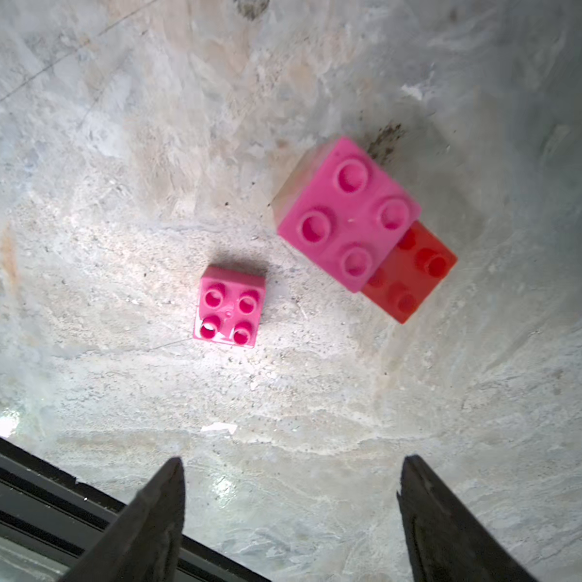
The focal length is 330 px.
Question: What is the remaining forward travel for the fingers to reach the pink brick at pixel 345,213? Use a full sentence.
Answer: Depth-wise, along the approach, the pink brick at pixel 345,213 lies in front of the fingers by 3.1 cm.

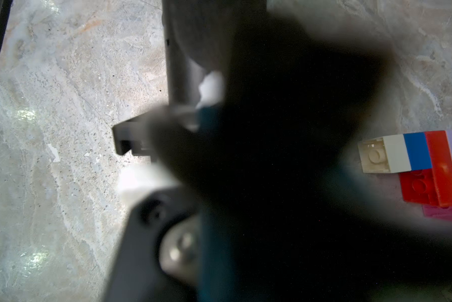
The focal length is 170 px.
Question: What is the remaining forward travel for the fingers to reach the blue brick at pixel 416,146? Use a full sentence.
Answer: Depth-wise, along the approach, the blue brick at pixel 416,146 lies in front of the fingers by 7.4 cm.

